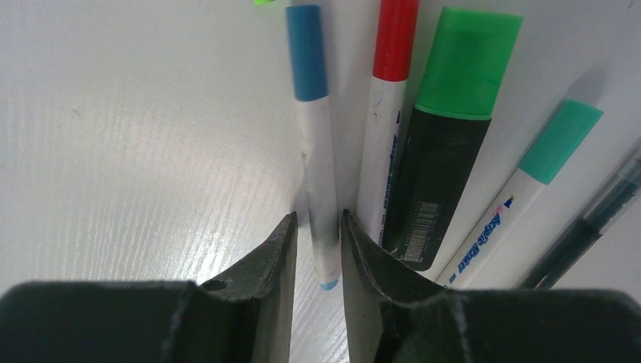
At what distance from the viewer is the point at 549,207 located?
0.14m

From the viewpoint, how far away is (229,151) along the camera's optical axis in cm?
13.7

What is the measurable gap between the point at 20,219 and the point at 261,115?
141mm

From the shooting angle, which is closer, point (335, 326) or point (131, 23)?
point (131, 23)

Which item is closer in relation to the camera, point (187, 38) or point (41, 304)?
point (41, 304)

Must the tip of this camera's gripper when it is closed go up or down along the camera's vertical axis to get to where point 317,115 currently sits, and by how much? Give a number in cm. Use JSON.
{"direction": "up", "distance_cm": 4.1}

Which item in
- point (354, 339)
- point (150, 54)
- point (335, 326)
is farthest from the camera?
point (335, 326)

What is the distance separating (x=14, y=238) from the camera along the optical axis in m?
0.17

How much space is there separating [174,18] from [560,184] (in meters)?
0.16

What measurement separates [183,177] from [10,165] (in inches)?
3.21

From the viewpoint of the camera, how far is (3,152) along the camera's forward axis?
145 millimetres

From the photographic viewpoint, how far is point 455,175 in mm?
121

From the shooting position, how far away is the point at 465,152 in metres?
0.12

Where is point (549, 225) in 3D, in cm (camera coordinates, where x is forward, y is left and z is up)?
(14.1, -9.9, -1.9)

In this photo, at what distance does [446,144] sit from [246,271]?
0.08 meters

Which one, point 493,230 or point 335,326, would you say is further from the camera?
point 335,326

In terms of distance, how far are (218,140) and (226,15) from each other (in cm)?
4.7

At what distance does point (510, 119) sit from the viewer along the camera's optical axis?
12.2cm

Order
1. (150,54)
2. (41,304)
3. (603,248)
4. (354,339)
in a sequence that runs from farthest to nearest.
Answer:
(603,248) > (150,54) > (354,339) > (41,304)

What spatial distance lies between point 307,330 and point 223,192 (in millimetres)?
97

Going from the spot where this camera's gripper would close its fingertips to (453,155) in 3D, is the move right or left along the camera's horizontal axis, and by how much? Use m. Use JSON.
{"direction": "right", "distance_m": 0.049}

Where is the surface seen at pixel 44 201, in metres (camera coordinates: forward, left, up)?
(0.157, 0.135, -0.010)

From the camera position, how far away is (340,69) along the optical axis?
0.389ft

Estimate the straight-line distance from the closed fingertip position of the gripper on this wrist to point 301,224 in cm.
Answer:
0.9

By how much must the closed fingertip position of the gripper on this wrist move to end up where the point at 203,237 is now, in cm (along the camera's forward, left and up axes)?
(1.0, 5.7, -1.0)

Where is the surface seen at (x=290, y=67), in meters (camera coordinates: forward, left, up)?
(0.119, 0.012, 0.042)

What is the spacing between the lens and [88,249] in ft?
0.56
